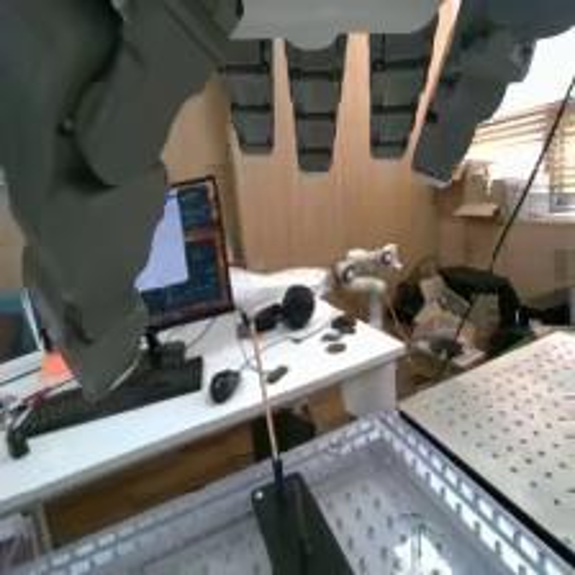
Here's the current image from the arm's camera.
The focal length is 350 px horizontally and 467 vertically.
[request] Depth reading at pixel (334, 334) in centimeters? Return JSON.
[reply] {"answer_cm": 104}
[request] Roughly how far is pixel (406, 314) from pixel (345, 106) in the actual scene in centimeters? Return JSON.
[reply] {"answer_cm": 147}
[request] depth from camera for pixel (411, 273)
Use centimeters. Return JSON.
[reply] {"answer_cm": 327}
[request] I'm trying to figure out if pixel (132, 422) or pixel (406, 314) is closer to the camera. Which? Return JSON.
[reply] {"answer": "pixel (132, 422)"}
